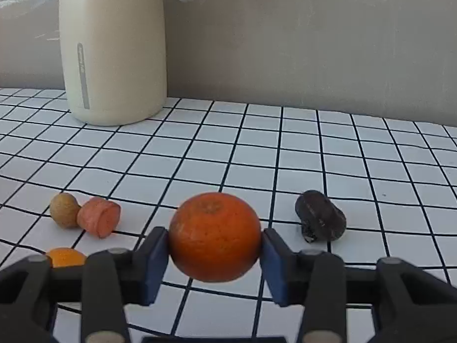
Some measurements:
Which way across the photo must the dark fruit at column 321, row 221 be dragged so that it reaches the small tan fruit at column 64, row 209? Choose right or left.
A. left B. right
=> A
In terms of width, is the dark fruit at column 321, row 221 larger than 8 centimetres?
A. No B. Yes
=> A
